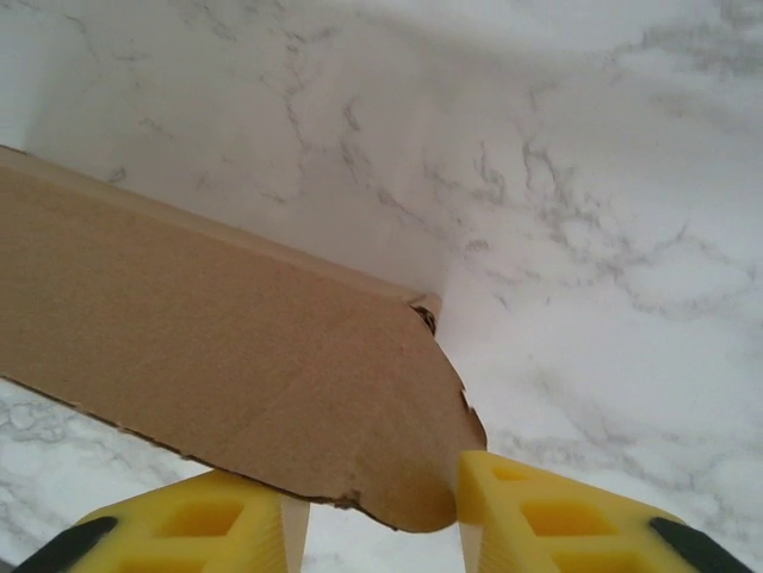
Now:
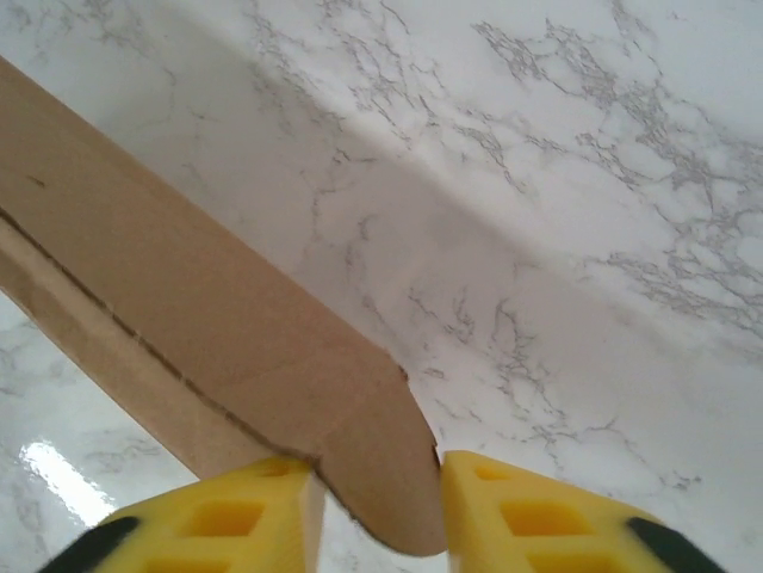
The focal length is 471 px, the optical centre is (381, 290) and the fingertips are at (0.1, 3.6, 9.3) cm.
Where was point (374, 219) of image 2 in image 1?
[358, 100]
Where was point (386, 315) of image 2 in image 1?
[408, 204]
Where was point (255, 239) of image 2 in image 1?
[246, 174]
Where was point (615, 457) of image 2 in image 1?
[694, 268]
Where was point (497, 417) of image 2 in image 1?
[555, 267]
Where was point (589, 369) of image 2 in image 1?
[645, 182]
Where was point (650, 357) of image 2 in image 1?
[715, 143]
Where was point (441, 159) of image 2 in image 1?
[410, 0]
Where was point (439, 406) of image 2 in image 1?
[492, 278]
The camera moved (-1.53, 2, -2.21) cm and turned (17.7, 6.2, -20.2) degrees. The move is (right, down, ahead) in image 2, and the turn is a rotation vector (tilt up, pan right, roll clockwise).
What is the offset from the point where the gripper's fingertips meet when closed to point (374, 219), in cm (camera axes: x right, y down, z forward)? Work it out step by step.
Match in image 1: (358, 100)
Lens distortion: small
With the camera's turn undone = (358, 100) rotated by (-17.7, -6.2, 20.2) degrees = (349, 247)
Parallax in y = 247 - 219 = 28 px
Pixels from centre = 247 - 290 = -43 px
Depth = (focal length * move down - pixels from centre * move ahead) / parallax = (471 * 2 - (-43) * (-2.21)) / 28 = (942 - 95.03) / 28 = 846.97 / 28 = 30.2 cm
Right of the camera = (x - centre x) * depth / focal length = (374 - 381) * 30.2 / 471 = -0.4 cm
Down from the camera = (y - centre y) * depth / focal length = (219 - 290) * 30.2 / 471 = -4.6 cm
Offset = (right, down, depth) - fingertips = (-0.4, -4.6, 30.2) - (0.1, 3.6, 9.3) = (-0.5, -8.2, 20.9) cm
Would closing now pinch that exact spot? no
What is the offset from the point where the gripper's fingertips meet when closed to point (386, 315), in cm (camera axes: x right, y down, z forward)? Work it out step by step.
Match in image 1: (408, 204)
Lens distortion: small
With the camera's turn undone = (408, 204) rotated by (-17.7, -6.2, 20.2) degrees = (360, 353)
Parallax in y = 353 - 315 = 38 px
Pixels from centre = 353 - 290 = 63 px
Depth = (focal length * move down - pixels from centre * move ahead) / parallax = (471 * 2 - 63 * (-2.21)) / 38 = (942 - (-139.23)) / 38 = 1081.23 / 38 = 28.5 cm
Right of the camera = (x - centre x) * depth / focal length = (386 - 381) * 28.5 / 471 = 0.3 cm
Down from the camera = (y - centre y) * depth / focal length = (315 - 290) * 28.5 / 471 = 1.5 cm
Offset = (right, down, depth) - fingertips = (0.3, 1.5, 28.5) - (0.1, 3.6, 9.3) = (0.2, -2.1, 19.2) cm
Would closing now pinch that exact spot? no
